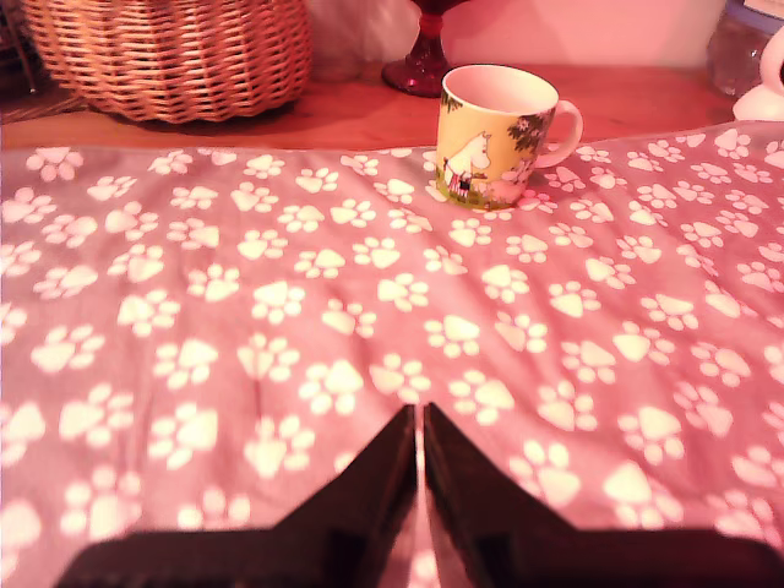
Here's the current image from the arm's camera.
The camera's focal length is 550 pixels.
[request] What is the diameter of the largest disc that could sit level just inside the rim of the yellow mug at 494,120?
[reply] 3.0 in
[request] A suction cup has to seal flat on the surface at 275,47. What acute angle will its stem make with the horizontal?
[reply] 4°
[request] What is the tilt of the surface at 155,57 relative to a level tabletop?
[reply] 87°
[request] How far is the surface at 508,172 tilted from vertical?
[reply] 6°
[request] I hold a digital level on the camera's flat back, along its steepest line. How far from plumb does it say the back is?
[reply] 42°
